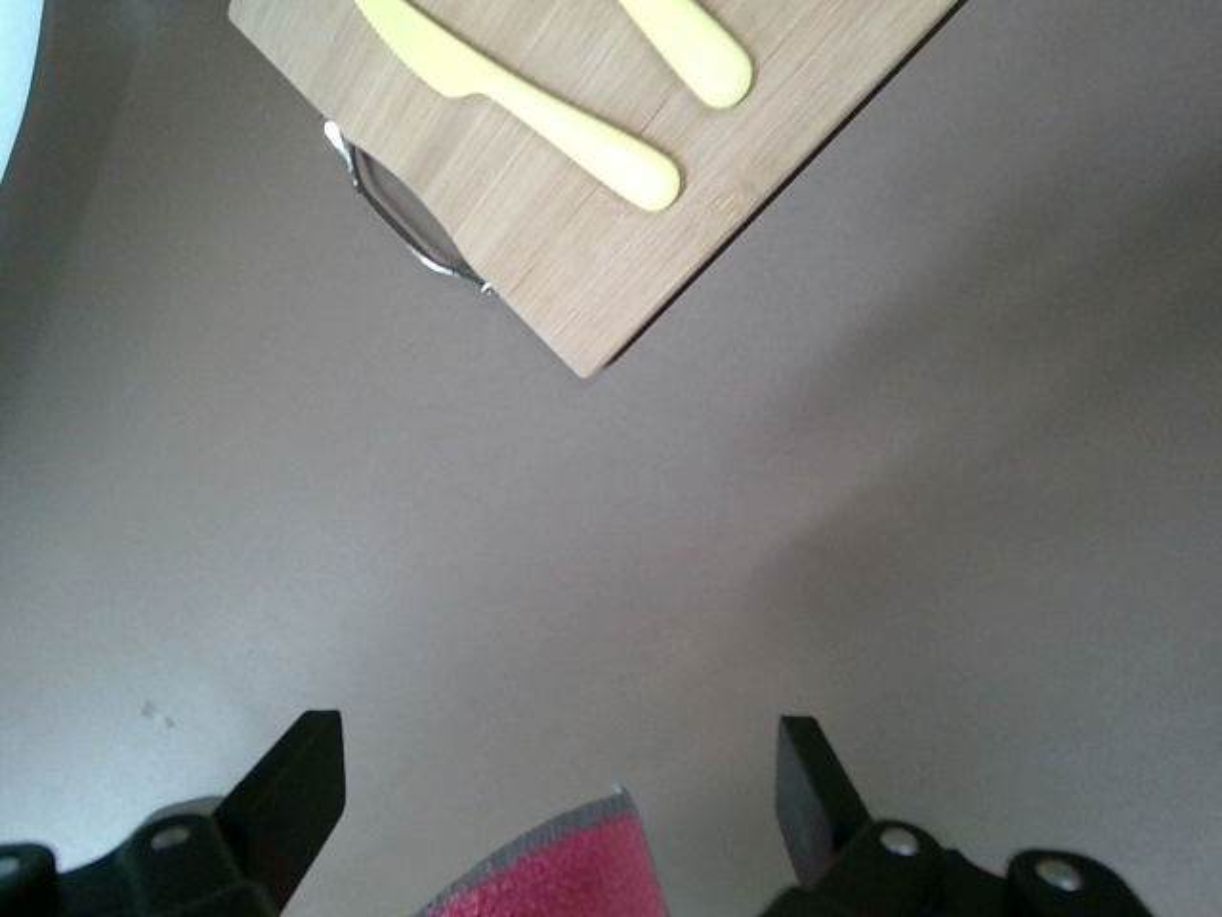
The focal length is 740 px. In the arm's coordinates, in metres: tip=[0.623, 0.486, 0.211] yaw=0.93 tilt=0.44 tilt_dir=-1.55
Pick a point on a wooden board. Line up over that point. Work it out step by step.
Wooden board: pixel (583, 266)
Spot straight below the gripper: (742, 432)
Offset right in the image ≈ -0.073 m
Offset up in the image ≈ 0.075 m
Image right, in the arm's axes = (cos(yaw), sin(yaw)) = (cos(0.93), sin(0.93)) = (0.598, 0.802)
Image up, in the arm's axes = (-sin(yaw), cos(yaw)) = (-0.802, 0.598)
Move = offset right × image right + offset up × image up = -0.073 × (0.598, 0.802) + 0.075 × (-0.802, 0.598) = (-0.104, -0.014) m
Target = tip + move = (0.623, 0.486) + (-0.104, -0.014) = (0.519, 0.472) m
Distance to move = √((-0.104)² + (-0.014)²) = 0.105 m
Lined up before moving (within 0.02 m)? 0.105 ≥ 0.02, so no
